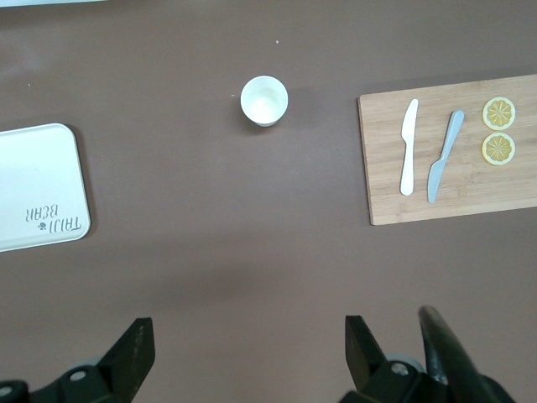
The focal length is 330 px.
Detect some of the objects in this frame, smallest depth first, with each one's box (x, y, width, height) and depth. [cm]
white knife: [428, 110, 37, 93]; 58.2 cm
yellow lemon slice: [482, 97, 33, 33]; 58.5 cm
white knife: [400, 99, 19, 97]; 58.7 cm
yellow lemon slice: [482, 133, 33, 32]; 58.8 cm
white cup: [241, 76, 47, 51]; 58.9 cm
wooden cutting board: [358, 75, 179, 150]; 59.2 cm
white tray: [0, 123, 91, 129]; 60.9 cm

